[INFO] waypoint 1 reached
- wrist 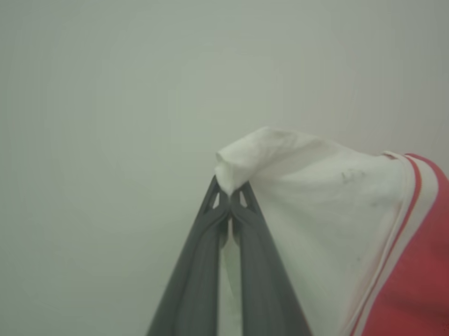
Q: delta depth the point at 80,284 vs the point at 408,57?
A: Approximately 5.2 cm
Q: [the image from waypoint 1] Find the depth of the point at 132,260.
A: Approximately 28.1 cm
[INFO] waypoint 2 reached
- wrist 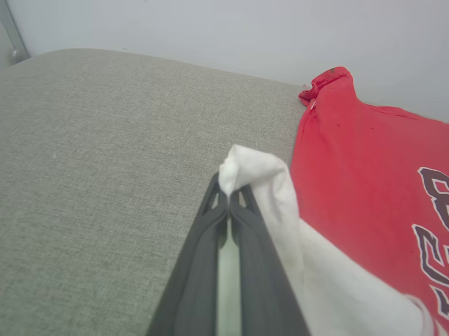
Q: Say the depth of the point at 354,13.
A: Approximately 41.1 cm
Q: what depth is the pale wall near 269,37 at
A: Approximately 47.1 cm
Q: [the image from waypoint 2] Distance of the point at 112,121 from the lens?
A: Approximately 23.0 cm
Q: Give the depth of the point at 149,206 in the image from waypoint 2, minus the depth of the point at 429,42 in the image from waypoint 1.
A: -8.2 cm
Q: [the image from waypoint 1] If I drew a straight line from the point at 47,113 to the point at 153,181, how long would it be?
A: Approximately 13.1 cm
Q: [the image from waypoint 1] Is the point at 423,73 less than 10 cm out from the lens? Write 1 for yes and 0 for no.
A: 0
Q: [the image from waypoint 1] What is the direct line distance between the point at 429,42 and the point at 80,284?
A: Approximately 53.0 cm
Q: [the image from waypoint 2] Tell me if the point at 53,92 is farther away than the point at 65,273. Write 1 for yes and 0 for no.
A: 1
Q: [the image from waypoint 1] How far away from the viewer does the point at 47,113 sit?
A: Approximately 24.6 cm
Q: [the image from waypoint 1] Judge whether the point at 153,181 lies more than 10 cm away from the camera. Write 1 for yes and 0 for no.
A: 1
